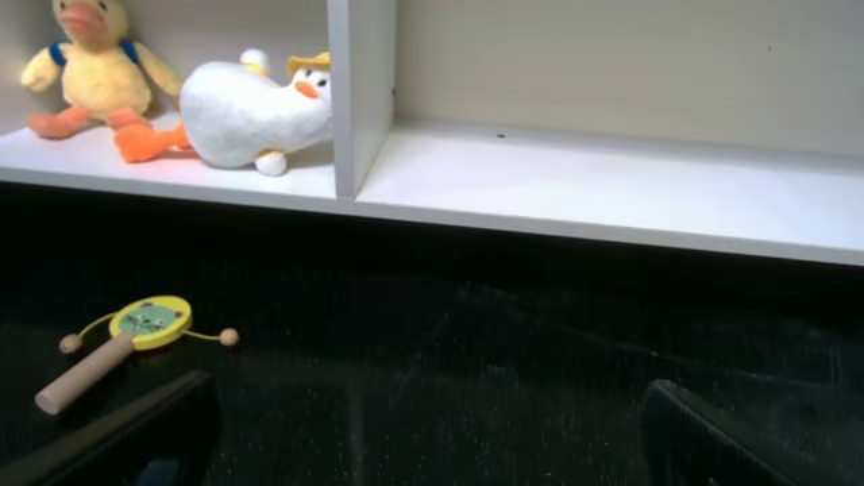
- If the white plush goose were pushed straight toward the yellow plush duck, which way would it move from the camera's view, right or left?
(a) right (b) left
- b
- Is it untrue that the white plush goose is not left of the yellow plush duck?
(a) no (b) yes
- a
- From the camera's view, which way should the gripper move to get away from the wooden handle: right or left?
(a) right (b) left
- a
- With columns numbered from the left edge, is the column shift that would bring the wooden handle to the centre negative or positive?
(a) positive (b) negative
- a
